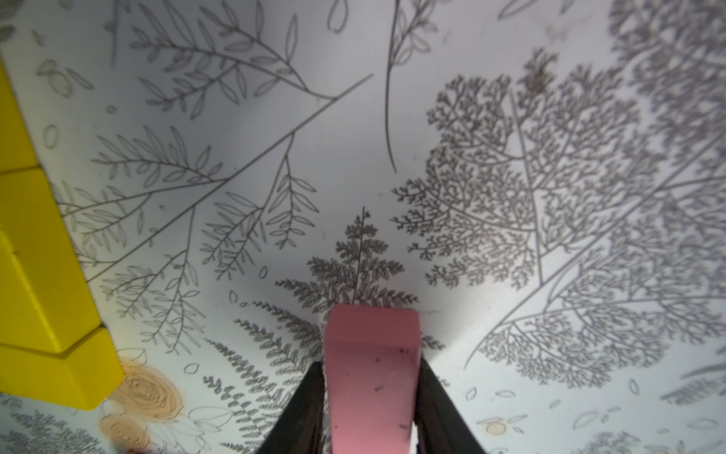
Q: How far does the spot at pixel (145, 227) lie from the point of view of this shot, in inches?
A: Roughly 3.4 inches.
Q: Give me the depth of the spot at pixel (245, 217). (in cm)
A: Approximately 8.0 centimetres.
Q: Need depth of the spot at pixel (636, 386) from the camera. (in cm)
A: Maybe 8.9 centimetres.
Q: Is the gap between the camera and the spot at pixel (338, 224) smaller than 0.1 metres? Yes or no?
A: Yes.
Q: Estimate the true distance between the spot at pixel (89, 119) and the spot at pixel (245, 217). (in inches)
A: About 2.0 inches apart.
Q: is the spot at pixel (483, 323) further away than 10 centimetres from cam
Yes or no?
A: No.
